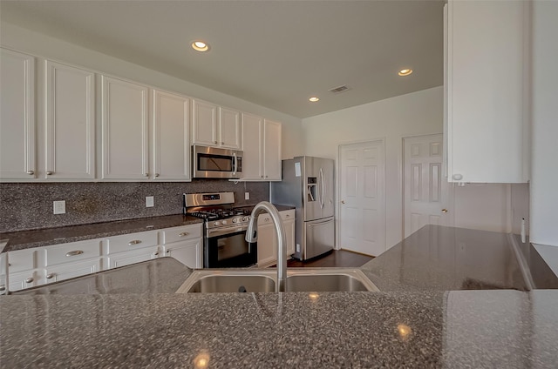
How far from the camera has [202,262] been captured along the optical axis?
2518mm

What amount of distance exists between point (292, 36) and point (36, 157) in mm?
2331

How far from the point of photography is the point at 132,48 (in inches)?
88.5

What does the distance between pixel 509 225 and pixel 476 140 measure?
87.9 inches

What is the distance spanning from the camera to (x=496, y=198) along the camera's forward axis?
108 inches

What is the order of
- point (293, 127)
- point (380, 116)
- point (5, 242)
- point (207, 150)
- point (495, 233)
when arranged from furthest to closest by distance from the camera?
point (293, 127), point (380, 116), point (207, 150), point (495, 233), point (5, 242)

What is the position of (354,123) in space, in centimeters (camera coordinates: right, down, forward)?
(131, -107, 400)

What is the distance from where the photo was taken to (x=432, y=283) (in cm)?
98

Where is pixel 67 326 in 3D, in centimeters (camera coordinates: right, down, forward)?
(-43, 29, 47)

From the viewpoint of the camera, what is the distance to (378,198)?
374 centimetres

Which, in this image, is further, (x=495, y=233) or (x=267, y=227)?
(x=267, y=227)

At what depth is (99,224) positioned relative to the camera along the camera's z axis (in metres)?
2.20

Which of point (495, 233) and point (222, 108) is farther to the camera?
point (222, 108)

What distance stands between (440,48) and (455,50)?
3.93 feet

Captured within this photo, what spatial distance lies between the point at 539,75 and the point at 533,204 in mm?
616

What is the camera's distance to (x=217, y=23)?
1888 millimetres

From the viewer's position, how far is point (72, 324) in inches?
18.8

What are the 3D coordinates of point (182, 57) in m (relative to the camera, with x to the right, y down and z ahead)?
(-1.00, -1.32, 2.39)

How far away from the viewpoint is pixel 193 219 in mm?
2494

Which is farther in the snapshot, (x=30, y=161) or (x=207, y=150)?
(x=207, y=150)

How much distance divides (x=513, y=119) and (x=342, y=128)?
3.02 m

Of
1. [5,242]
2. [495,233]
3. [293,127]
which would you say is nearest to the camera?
[5,242]

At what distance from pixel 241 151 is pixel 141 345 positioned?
9.73ft
